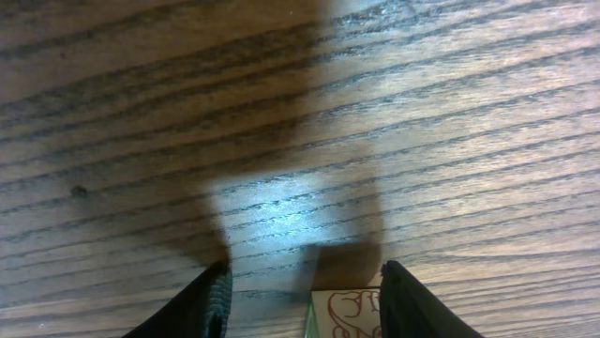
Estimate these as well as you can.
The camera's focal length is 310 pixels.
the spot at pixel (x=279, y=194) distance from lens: 9 cm
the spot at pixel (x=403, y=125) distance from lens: 8 cm
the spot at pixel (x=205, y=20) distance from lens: 6 cm
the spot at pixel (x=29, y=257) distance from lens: 9 cm
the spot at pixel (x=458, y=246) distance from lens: 10 cm
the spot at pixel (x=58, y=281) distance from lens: 9 cm
